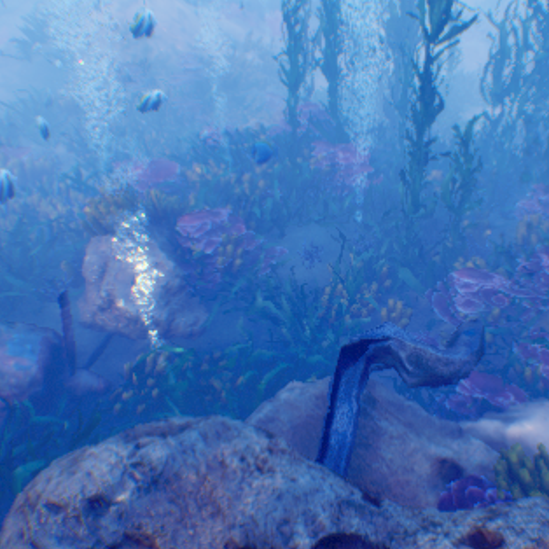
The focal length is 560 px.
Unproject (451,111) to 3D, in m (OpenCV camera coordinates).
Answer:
(6.12, -5.55, 18.62)

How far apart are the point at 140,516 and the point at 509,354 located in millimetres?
6360

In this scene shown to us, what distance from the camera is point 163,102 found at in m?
11.2

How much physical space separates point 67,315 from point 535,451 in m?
6.56

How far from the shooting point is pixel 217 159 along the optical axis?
44.2 ft

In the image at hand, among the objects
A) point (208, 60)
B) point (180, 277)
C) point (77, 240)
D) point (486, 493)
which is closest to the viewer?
point (486, 493)

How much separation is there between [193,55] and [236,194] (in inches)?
438

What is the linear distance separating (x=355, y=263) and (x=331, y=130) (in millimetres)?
5330

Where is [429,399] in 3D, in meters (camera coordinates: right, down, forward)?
(2.67, 2.14, 9.16)

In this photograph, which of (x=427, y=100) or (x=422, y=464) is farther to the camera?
(x=427, y=100)

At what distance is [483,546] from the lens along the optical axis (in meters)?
3.83

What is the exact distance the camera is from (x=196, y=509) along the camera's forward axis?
4.64 m

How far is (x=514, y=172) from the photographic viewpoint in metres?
13.3

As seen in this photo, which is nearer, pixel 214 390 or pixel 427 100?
pixel 214 390

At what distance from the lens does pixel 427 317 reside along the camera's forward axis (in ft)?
33.9

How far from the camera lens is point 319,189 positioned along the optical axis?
1235 cm

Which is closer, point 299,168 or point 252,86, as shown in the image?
point 299,168

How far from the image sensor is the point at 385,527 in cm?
424

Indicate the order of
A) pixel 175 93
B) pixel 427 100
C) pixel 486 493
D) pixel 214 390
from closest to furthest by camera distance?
pixel 486 493, pixel 214 390, pixel 427 100, pixel 175 93

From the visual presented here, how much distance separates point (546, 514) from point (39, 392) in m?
6.76

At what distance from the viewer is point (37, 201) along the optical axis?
1361cm

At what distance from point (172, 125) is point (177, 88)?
1879mm

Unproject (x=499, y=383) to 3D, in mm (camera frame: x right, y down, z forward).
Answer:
(3499, 1698, 8174)
